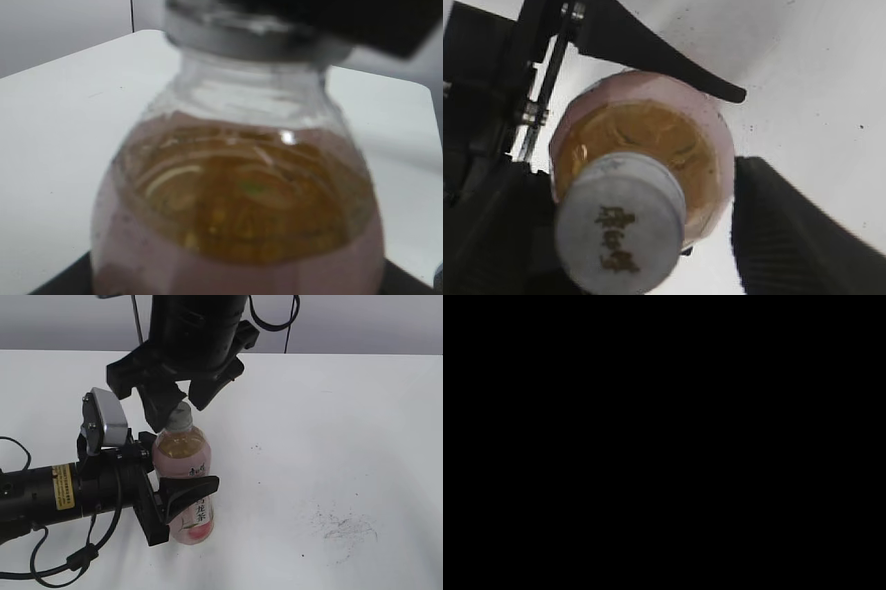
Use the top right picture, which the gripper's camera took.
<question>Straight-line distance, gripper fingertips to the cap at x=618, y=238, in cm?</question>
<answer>1.2 centimeters.</answer>
